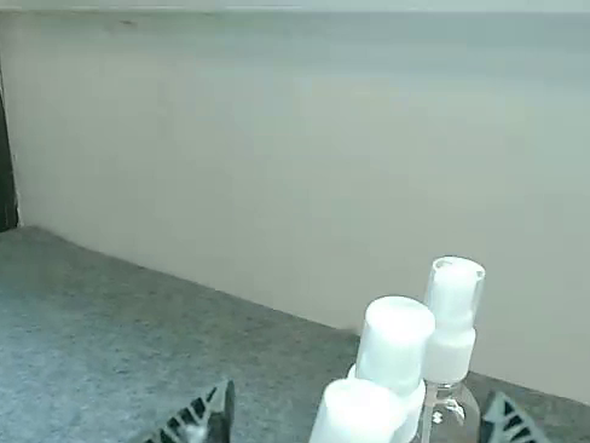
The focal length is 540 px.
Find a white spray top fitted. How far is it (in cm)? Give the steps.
Location: (455, 291)
Endpoints: (440, 384), (459, 258)
Apparent size = sqrt((459 - 440)^2 + (384 - 258)^2) = 127 px
True size: about 4.5 cm
Depth = focal length * true size / apparent size = 540 * 4.5 / 127 = 19.1 cm
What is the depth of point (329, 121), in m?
0.41
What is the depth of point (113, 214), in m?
0.58
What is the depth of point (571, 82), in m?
0.32
